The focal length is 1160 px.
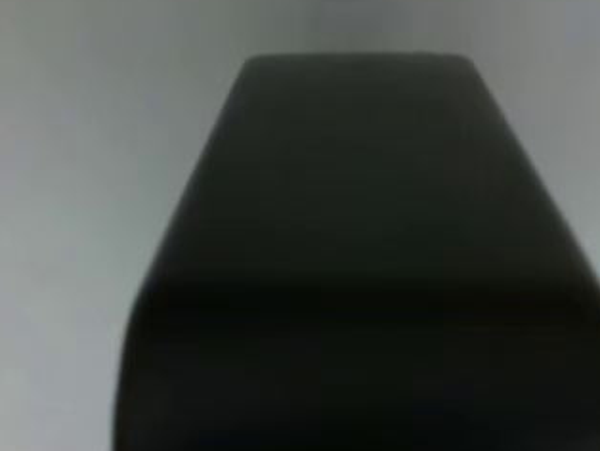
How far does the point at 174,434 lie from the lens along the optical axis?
3.03 inches

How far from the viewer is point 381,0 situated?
0.17 m

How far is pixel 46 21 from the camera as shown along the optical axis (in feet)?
0.57

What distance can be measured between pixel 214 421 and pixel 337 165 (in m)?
0.03

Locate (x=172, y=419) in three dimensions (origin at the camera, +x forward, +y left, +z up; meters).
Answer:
(0.077, 0.008, -0.013)

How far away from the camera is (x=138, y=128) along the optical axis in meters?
0.18

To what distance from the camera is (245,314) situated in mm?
78

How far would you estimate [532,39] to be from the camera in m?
0.17

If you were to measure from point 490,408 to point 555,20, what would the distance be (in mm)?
108

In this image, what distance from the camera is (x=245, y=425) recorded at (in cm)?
7.7

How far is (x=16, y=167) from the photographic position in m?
0.18

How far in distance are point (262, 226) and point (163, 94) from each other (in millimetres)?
92

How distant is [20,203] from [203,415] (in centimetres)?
11.4

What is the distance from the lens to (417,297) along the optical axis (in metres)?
0.08

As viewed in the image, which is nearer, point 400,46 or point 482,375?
point 482,375

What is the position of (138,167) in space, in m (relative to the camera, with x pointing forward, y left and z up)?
(0.181, 0.025, 0.009)

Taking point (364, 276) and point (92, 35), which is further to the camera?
point (92, 35)

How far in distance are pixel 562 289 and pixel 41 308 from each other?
0.414 ft

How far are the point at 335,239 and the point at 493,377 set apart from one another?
0.02 meters

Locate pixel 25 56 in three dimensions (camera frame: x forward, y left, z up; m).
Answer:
(0.175, 0.041, 0.025)
